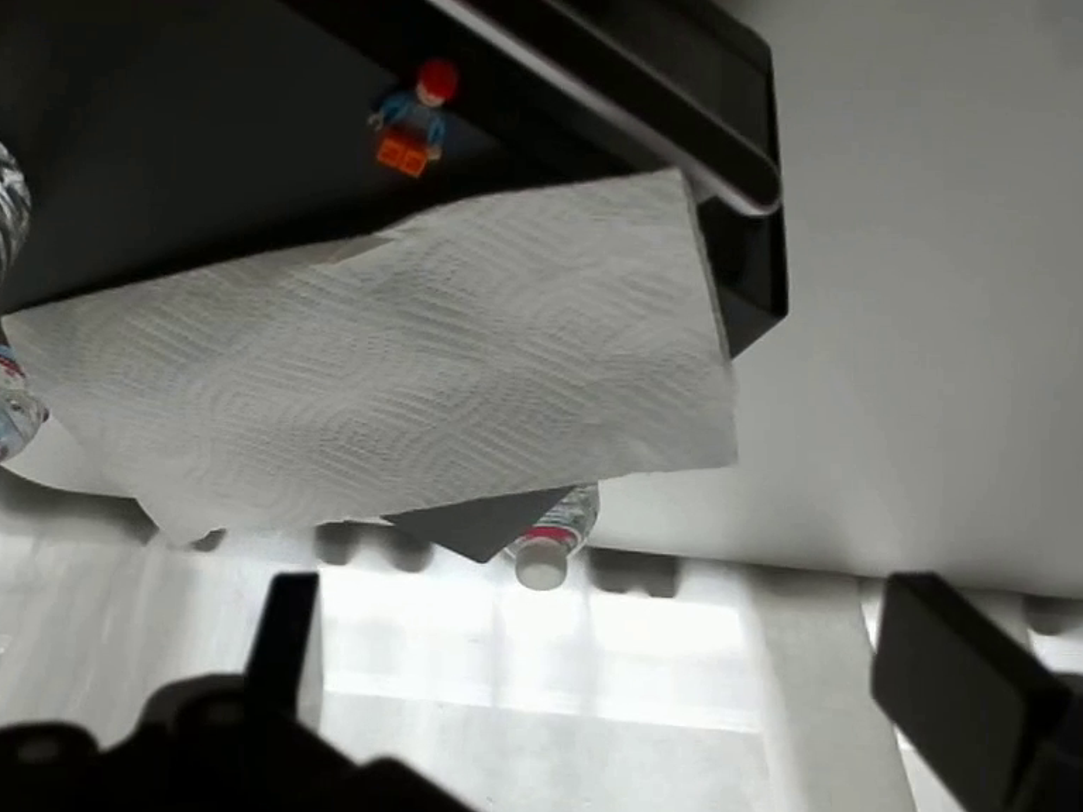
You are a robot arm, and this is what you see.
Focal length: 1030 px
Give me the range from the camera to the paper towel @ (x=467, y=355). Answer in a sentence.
The camera sees the paper towel @ (x=467, y=355) at a depth of 41.1 centimeters.
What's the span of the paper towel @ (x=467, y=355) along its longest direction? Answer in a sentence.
In real life, the paper towel @ (x=467, y=355) is about 28.0 centimeters long.
